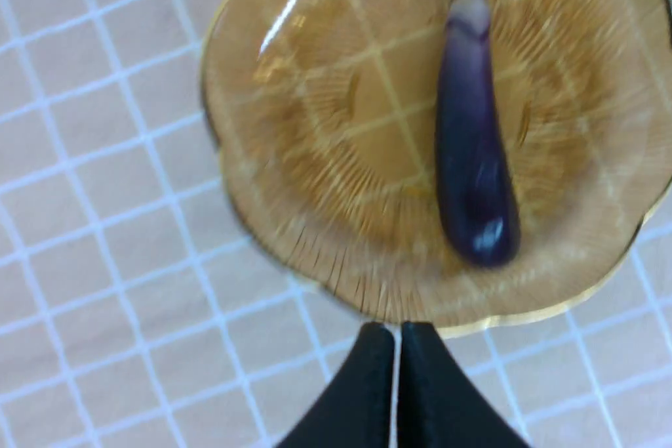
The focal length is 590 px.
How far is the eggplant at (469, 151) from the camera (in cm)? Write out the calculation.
True size ≈ 14.2 cm
Edge pixels: (450, 9), (486, 268)
Apparent size = √((486 - 450)² + (268 - 9)²) = 261 px
Depth = focal length × true size / apparent size = 590 × 14.2 / 261 = 32.1 cm
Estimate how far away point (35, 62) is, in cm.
34.5
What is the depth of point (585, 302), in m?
0.340
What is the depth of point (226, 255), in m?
0.346
